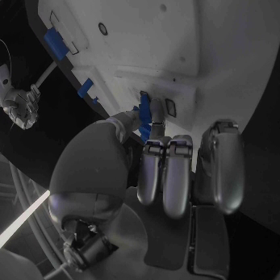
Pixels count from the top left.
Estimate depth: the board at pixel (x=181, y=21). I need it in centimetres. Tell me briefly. From the lens, the board at pixel (x=181, y=21) is about 4.5 centimetres away.
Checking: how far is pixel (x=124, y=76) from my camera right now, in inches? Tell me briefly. From the viewpoint of this photo, pixel (x=124, y=76) is 5.2 inches away.
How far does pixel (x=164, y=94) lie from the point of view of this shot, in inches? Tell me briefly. The z-distance from the camera to pixel (x=164, y=94) is 4.2 inches.
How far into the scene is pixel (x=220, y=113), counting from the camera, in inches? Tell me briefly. Pixel (x=220, y=113) has a depth from the camera of 3.3 inches.
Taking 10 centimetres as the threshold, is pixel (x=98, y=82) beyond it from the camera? Yes.
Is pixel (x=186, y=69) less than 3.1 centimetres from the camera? No.
